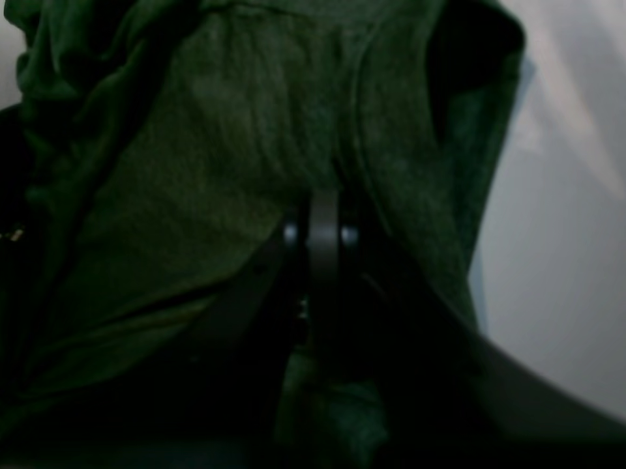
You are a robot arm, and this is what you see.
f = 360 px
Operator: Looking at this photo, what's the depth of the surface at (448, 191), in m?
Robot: about 0.11 m
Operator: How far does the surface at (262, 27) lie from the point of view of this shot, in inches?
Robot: about 7 in
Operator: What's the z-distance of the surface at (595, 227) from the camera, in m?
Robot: about 0.09 m
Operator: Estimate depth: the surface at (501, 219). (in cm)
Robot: about 11 cm
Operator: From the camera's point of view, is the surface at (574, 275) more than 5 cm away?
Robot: yes
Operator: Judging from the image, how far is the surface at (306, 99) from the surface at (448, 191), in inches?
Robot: about 3 in
